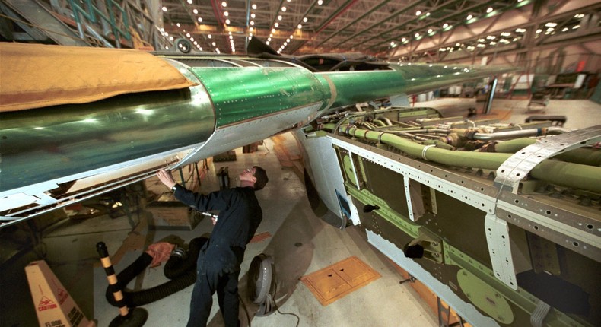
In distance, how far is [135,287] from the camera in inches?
139

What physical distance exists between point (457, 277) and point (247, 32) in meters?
20.7

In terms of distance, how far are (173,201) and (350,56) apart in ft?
18.3

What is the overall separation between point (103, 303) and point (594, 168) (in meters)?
5.51

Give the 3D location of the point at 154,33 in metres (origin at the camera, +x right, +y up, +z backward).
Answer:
(-4.99, 4.47, -7.48)

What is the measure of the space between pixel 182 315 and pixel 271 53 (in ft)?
15.7

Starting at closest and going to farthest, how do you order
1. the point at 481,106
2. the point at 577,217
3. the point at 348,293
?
the point at 577,217 → the point at 348,293 → the point at 481,106

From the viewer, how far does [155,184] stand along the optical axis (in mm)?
7496

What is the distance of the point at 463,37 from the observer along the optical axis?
676 inches

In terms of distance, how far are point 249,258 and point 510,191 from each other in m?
3.93

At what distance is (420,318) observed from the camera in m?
2.93

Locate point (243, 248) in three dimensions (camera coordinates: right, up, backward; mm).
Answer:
(-755, -1130, -2910)

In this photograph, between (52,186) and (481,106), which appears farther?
(481,106)

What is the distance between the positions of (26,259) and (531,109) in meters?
15.3

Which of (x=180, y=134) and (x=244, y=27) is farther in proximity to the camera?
(x=244, y=27)

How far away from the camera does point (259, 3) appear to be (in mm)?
15469

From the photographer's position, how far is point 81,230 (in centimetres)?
511

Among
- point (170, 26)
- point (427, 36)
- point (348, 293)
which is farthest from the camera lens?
point (427, 36)

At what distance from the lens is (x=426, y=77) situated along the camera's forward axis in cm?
635

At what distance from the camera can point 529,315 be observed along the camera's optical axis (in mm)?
1573

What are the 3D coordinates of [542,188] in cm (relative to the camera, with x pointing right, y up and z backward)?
(162, -17, -146)

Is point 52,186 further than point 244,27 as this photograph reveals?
No

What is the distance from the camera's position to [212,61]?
122 inches
